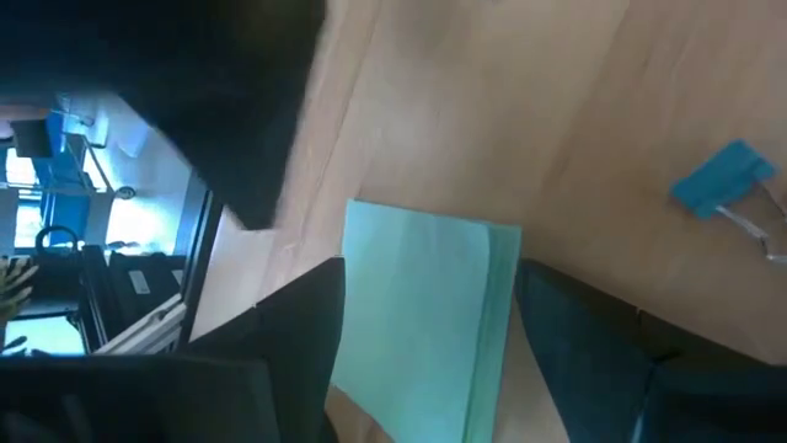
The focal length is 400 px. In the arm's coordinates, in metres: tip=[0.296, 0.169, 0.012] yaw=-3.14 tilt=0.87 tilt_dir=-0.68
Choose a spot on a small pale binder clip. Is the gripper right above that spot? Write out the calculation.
Small pale binder clip: at (735, 171)
Going straight down, the gripper lands at: (460, 286)
Error right in the image ≈ 0.065 m
Error up in the image ≈ 0.024 m
Image right, in the arm's axes = (cos(yaw), sin(yaw)) = (cos(-3.14), sin(-3.14)) = (-1.000, -0.002)
Image up, in the arm's axes = (-sin(yaw), cos(yaw)) = (0.002, -1.000)
Move = error right * image right + error up * image up = 0.065 * (-1.000, -0.002) + 0.024 * (0.002, -1.000) = (-0.065, -0.024) m
Goal = tip + move = (0.296, 0.169) + (-0.065, -0.024) = (0.231, 0.145) m
Length of the move = sqrt((-0.065)^2 + (-0.024)^2) = 0.069 m
Lined up (within 0.02 m)? 0.069 >= 0.02, so no
